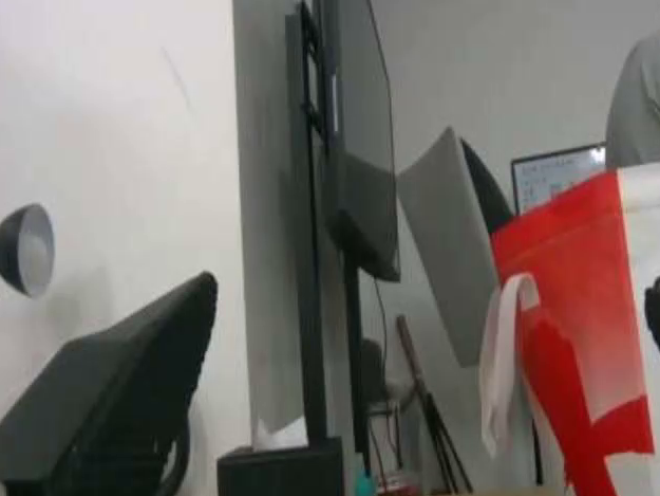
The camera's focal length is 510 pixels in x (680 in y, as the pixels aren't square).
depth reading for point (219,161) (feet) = 4
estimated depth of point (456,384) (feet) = 10
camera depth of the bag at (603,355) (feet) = 1
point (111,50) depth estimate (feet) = 4
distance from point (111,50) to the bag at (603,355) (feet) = 4
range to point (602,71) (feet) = 9
